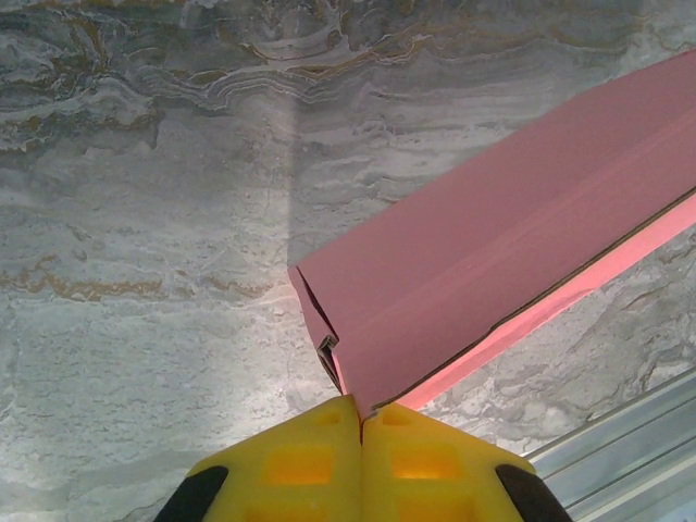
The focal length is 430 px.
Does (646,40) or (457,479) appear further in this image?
(646,40)

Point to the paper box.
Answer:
[511, 250]

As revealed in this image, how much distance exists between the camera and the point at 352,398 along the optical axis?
0.087 m

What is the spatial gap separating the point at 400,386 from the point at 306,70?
0.176 meters

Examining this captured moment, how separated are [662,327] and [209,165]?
0.300m

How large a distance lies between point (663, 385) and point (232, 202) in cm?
30.2

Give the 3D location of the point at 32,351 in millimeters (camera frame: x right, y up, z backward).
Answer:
(-157, -44, -206)

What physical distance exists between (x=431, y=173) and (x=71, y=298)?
7.65 inches

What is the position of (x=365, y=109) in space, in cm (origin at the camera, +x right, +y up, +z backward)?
(0.7, 8.0, -22.3)

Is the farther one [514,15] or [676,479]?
[676,479]

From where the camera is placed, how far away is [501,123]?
0.239 meters

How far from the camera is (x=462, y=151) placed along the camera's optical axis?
23.6 centimetres

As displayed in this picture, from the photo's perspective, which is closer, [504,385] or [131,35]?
[131,35]

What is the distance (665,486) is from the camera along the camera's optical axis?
0.294m

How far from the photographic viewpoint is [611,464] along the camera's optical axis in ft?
0.933

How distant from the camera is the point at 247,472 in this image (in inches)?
2.42

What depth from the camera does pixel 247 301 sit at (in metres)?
0.224

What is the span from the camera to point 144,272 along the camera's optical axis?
211mm
